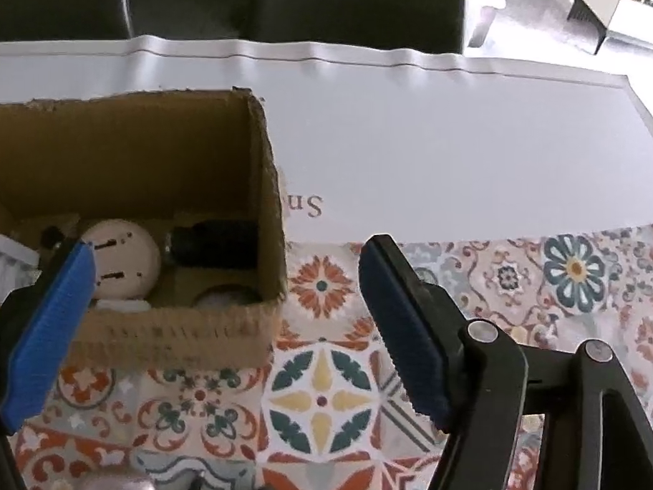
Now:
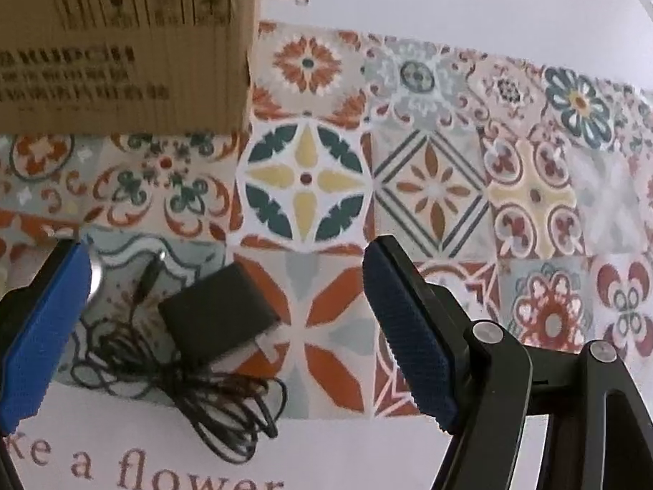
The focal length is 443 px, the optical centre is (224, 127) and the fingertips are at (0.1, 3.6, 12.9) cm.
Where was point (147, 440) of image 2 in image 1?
out of view
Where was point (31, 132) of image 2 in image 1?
[73, 362]
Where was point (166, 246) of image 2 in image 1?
[205, 465]
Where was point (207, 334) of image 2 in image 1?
out of view
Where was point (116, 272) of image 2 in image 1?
[165, 486]
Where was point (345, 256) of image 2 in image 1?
[355, 462]
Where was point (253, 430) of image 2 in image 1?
out of view
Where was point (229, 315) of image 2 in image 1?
out of view
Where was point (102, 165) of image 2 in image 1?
[143, 397]
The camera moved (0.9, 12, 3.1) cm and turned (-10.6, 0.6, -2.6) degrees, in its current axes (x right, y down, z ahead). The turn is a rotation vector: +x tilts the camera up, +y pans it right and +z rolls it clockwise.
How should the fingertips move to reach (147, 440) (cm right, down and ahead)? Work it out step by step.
In image 1: out of view, so can't triangulate
Depth ≈ 19.3 cm
Right of the camera ≈ -4.2 cm
Down from the camera ≈ 17.0 cm
Offset = (right, down, depth) - fingertips = (-4.2, 17.0, 19.3) - (0.1, 3.6, 12.9) = (-4.3, 13.4, 6.4) cm
Would the fingertips close on that exact spot? no
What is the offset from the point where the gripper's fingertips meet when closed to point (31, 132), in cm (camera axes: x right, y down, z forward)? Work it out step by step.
In image 1: (73, 362)
Lens distortion: too large to triangulate
Depth ≈ 29.0 cm
Right of the camera ≈ -13.6 cm
Down from the camera ≈ 0.3 cm
Offset = (right, down, depth) - fingertips = (-13.6, 0.3, 29.0) - (0.1, 3.6, 12.9) = (-13.7, -3.3, 16.1) cm
Would the fingertips close on that exact spot? no
